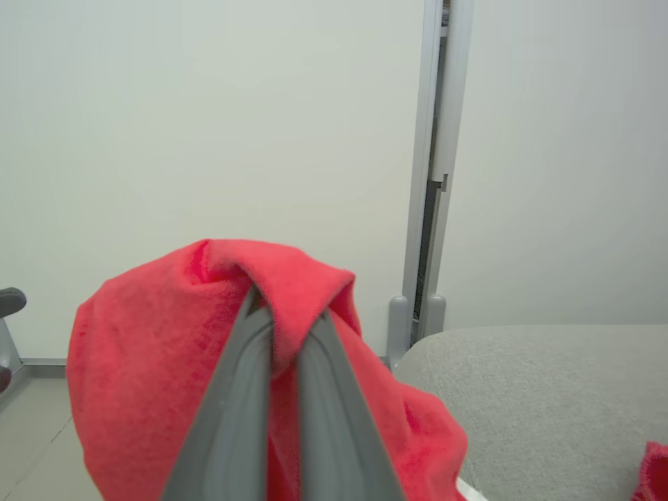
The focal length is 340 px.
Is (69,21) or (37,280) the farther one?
(37,280)

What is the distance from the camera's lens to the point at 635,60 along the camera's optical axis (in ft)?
2.006

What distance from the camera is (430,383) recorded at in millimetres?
402

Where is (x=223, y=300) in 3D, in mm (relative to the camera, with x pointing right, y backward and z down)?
(-30, -89, 14)

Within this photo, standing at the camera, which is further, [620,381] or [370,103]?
[370,103]

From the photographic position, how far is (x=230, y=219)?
66.7 cm

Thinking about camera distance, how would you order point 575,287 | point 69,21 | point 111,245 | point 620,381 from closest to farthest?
1. point 620,381
2. point 69,21
3. point 111,245
4. point 575,287

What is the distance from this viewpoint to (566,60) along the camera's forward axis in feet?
1.989

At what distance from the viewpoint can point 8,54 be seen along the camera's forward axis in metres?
0.516

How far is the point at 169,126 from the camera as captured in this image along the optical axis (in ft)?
1.940

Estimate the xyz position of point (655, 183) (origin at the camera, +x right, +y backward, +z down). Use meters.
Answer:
(0.614, -0.701, -0.129)

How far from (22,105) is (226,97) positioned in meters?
0.394

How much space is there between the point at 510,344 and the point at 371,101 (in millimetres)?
442

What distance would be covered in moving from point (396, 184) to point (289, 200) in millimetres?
210

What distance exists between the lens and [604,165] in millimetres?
681

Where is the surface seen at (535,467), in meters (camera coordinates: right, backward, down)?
(0.159, -0.282, 0.171)

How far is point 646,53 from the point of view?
60.8cm

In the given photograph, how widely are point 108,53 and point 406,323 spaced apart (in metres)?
0.796

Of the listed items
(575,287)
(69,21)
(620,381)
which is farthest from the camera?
(575,287)

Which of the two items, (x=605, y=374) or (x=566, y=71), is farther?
(x=566, y=71)

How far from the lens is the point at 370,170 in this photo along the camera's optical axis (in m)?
0.658

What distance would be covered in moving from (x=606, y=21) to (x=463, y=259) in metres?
0.462

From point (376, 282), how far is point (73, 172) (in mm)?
661
